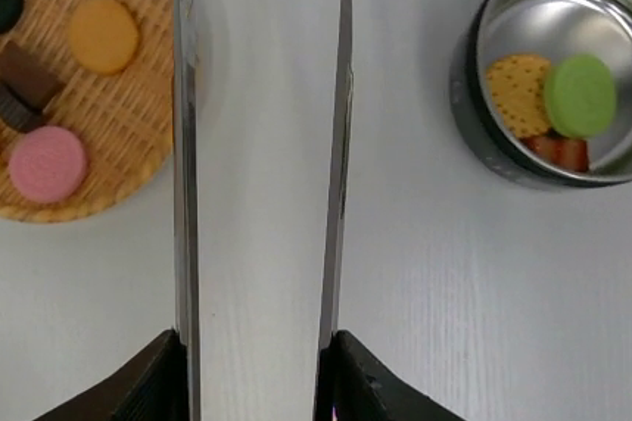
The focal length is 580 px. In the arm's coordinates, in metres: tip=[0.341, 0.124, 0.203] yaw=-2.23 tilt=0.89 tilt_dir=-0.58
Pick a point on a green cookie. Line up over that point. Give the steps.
Green cookie: pixel (581, 99)
Spot straight below the gripper: (284, 299)
Gap right in the image ≈ 0.154 m
Gap up in the image ≈ 0.107 m
Image right, in the arm's axes = (cos(yaw), sin(yaw)) = (cos(-2.23), sin(-2.23)) = (-0.612, -0.790)
Image up, in the arm's axes = (-sin(yaw), cos(yaw)) = (0.790, -0.612)
Move = gap right * image right + gap up * image up = 0.154 * (-0.612, -0.790) + 0.107 * (0.790, -0.612) = (-0.010, -0.187) m
Target = tip + move = (0.341, 0.124) + (-0.010, -0.187) = (0.331, -0.063) m
Distance to move = sqrt((-0.010)^2 + (-0.187)^2) = 0.187 m
Lined up before the move (within 0.02 m)? 0.187 >= 0.02, so no
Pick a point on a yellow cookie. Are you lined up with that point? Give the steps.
Yellow cookie: pixel (102, 27)
Spot straight below the gripper: (284, 299)
Gap right in the image ≈ -0.101 m
Gap up in the image ≈ 0.150 m
Image right, in the arm's axes = (cos(yaw), sin(yaw)) = (cos(-2.23), sin(-2.23)) = (-0.612, -0.790)
Image up, in the arm's axes = (-sin(yaw), cos(yaw)) = (0.790, -0.612)
Move = gap right * image right + gap up * image up = -0.101 * (-0.612, -0.790) + 0.150 * (0.790, -0.612) = (0.180, -0.012) m
Target = tip + move = (0.341, 0.124) + (0.180, -0.012) = (0.521, 0.112) m
Distance to move = sqrt(0.180^2 + (-0.012)^2) = 0.180 m
Lined up (within 0.02 m)? 0.180 >= 0.02, so no
